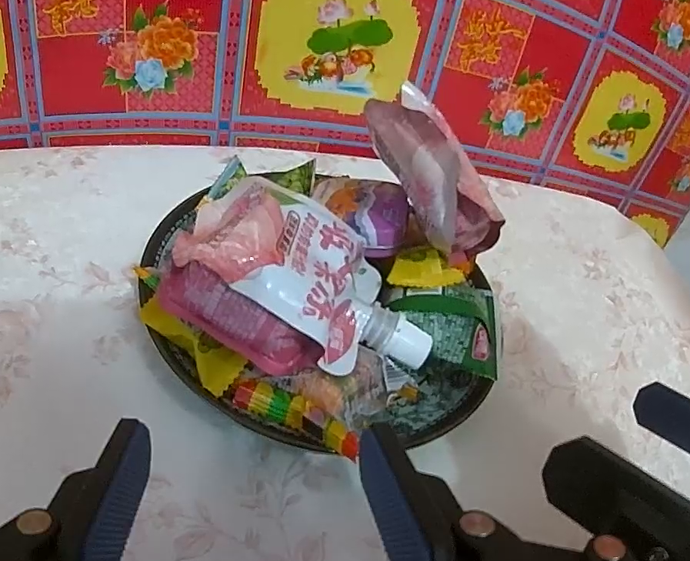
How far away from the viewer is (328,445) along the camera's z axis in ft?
0.51

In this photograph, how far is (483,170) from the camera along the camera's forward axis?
40.9 cm

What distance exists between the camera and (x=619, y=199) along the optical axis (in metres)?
0.47

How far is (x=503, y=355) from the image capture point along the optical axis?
242 mm

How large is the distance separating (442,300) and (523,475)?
9.0cm

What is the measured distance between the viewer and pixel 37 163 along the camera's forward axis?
0.854ft

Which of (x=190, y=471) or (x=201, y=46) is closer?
(x=190, y=471)

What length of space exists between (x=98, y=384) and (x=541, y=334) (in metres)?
0.24

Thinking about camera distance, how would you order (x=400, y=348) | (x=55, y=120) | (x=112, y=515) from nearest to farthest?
1. (x=112, y=515)
2. (x=400, y=348)
3. (x=55, y=120)

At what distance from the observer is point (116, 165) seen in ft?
0.91

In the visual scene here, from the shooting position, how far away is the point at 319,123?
34.8cm

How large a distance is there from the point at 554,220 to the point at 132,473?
358mm

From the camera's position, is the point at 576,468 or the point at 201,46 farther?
the point at 201,46

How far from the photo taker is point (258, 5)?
273 mm

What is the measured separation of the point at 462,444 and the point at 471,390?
24 millimetres

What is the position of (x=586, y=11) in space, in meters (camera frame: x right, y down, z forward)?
(0.211, -0.218, 0.306)

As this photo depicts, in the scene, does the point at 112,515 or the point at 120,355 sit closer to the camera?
the point at 112,515

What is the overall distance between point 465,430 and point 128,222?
0.676 feet

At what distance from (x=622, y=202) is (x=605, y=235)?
0.16 m

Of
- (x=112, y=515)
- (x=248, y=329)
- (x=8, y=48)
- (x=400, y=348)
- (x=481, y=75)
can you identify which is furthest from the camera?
(x=481, y=75)

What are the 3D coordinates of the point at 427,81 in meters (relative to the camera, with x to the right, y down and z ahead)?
(0.068, -0.152, 0.338)

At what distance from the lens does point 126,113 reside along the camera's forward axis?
305 mm

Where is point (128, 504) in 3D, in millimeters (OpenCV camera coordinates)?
(-46, 49, 86)
